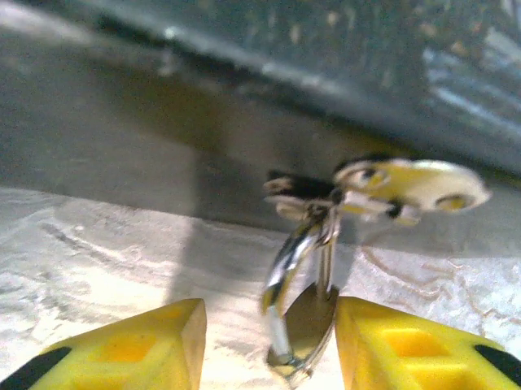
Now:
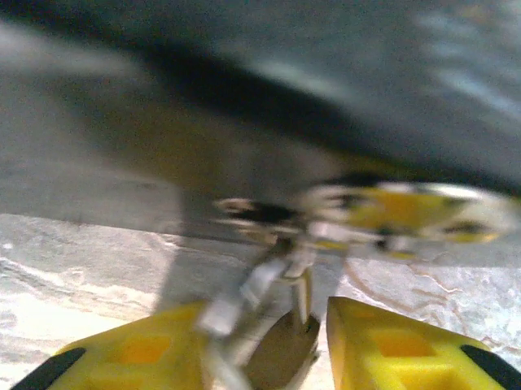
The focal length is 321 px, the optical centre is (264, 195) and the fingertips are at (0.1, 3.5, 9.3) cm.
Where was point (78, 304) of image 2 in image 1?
[137, 276]
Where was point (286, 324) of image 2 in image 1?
[311, 292]
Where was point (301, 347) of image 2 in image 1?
[326, 310]
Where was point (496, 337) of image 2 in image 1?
[502, 309]
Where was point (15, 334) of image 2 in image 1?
[90, 300]
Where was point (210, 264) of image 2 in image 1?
[244, 242]
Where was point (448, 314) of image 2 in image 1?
[457, 287]
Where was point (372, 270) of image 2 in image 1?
[386, 247]
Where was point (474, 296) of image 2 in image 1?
[480, 271]
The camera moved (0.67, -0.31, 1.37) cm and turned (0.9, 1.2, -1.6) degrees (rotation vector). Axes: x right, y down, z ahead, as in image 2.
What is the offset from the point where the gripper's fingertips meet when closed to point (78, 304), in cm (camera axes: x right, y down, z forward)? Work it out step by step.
In image 1: (137, 276)
Lens distortion: small
Without the rotation = (137, 276) rotated by (-0.9, -1.2, 1.6) degrees = (126, 278)
Disparity in x = 126 - 78 = 48 px
Pixels from centre = 126 - 264 = -138 px
Depth = (focal length · move right - pixels from centre · move ahead) / disparity = (321 · 0.67 - (-138) · 1.37) / 48 = (215.07 - (-189.06)) / 48 = 404.13 / 48 = 8.4 cm
Right of the camera = (x - centre x) · depth / focal length = (78 - 264) · 8.4 / 321 = -4.9 cm
Down from the camera = (y - centre y) · depth / focal length = (304 - 195) · 8.4 / 321 = 2.9 cm
Offset = (right, down, depth) - fingertips = (-4.9, 2.9, 8.4) - (0.1, 3.5, 9.3) = (-5.0, -0.6, -0.9) cm
Would the fingertips close on that exact spot? no
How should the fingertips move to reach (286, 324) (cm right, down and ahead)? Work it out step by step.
In image 1: (311, 292)
Lens distortion: small
Without the rotation = (311, 292) rotated by (-0.9, -1.2, 1.6) degrees = (302, 298)
Disparity in y = 298 - 324 = -26 px
Pixels from centre = 298 - 195 = 103 px
Depth = (focal length · move down - pixels from centre · move ahead) / disparity = (321 · (-0.31) - 103 · 1.37) / (-26) = (-99.51 - 141.11) / (-26) = -240.62 / (-26) = 9.3 cm
Right of the camera = (x - centre x) · depth / focal length = (286 - 264) · 9.3 / 321 = 0.6 cm
Down from the camera = (y - centre y) · depth / focal length = (324 - 195) · 9.3 / 321 = 3.7 cm
Offset = (right, down, depth) - fingertips = (0.6, 3.7, 9.3) - (0.1, 3.5, 9.3) = (0.5, 0.2, 0.0) cm
Would the fingertips close on that exact spot? yes
